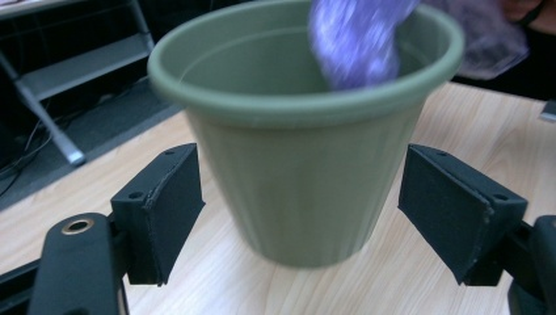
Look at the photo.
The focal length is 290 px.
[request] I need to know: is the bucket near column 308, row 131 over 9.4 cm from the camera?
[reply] yes
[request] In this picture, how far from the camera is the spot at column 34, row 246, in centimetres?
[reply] Estimated at 32.8 cm.
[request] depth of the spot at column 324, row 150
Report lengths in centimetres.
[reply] About 16.0 cm.
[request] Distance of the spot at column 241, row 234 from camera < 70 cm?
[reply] yes
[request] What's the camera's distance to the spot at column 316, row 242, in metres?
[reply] Around 0.240 m.
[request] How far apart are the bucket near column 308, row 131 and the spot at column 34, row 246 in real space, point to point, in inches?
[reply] Straight line: 14.4 in.
